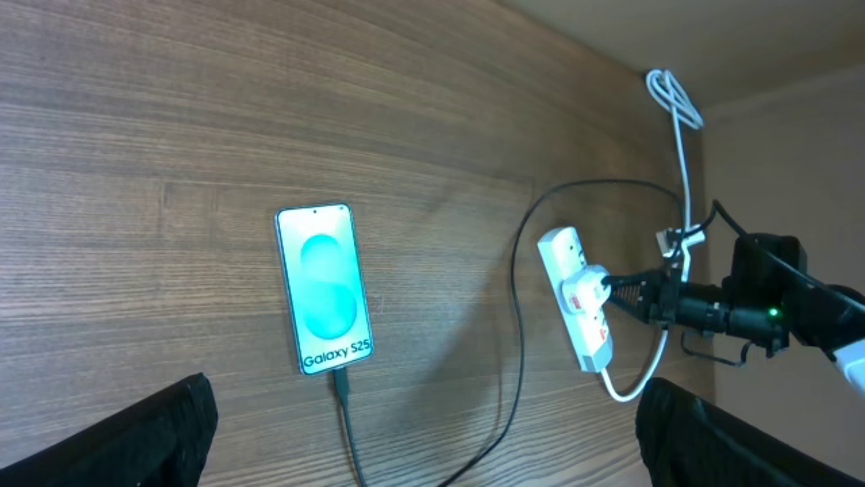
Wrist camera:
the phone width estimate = 2.6 in
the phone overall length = 5.6 in
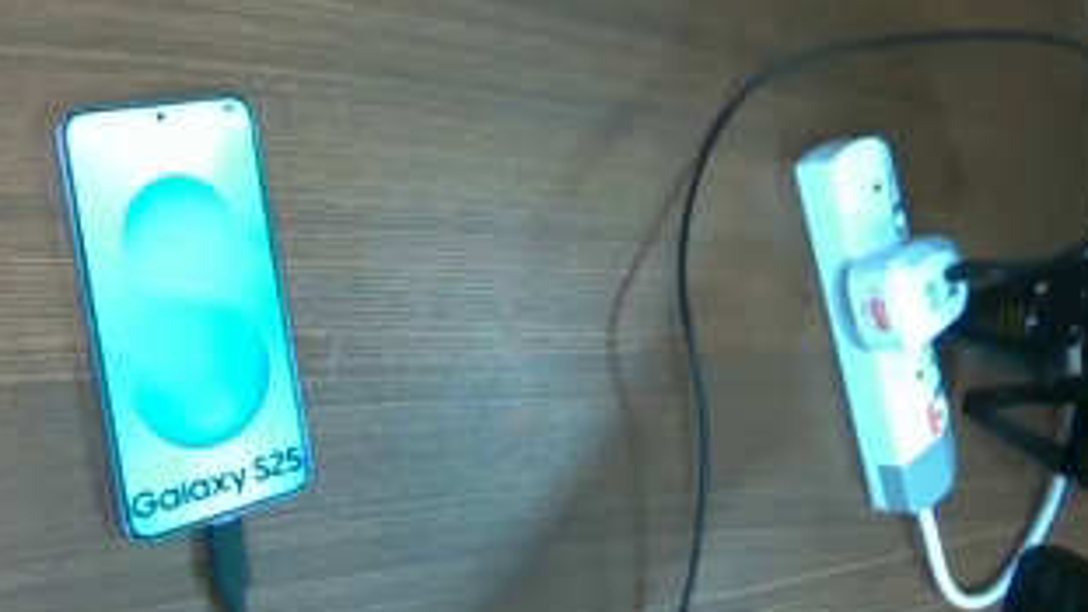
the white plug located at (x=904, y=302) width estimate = 2.3 in
